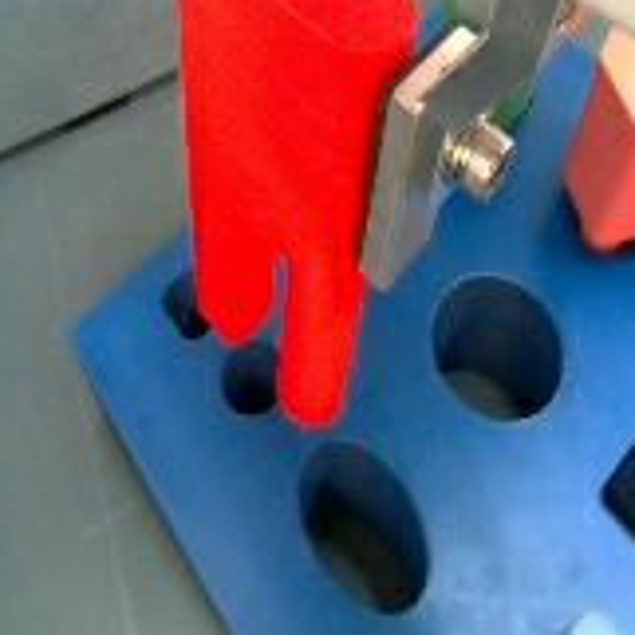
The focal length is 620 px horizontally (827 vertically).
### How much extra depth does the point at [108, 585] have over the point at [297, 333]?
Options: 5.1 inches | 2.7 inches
2.7 inches

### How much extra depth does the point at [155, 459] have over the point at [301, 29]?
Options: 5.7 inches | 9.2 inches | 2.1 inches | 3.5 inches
3.5 inches

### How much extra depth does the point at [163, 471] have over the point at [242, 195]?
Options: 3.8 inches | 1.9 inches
1.9 inches

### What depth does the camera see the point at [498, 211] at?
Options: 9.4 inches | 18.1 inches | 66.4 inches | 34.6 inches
9.4 inches

